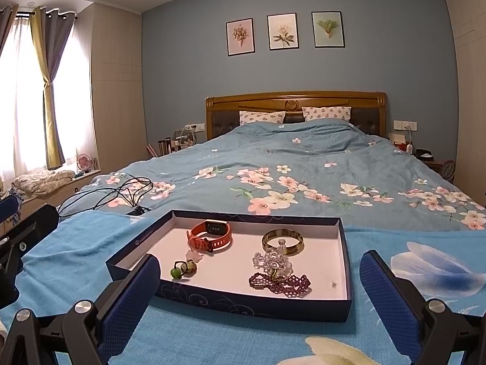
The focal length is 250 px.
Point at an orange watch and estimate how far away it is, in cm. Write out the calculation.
Pixel: (220, 228)
Opposite edges: (188, 242), (231, 229)
Apparent size = sqrt((231 - 188)^2 + (242 - 229)^2) = 45 px
True size ≈ 7.1 cm
Distance from the camera = focal length * true size / apparent size = 250 * 7.1 / 45 = 39.4 cm
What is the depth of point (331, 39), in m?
1.991
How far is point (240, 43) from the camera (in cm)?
223.9
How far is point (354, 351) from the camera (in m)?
0.172
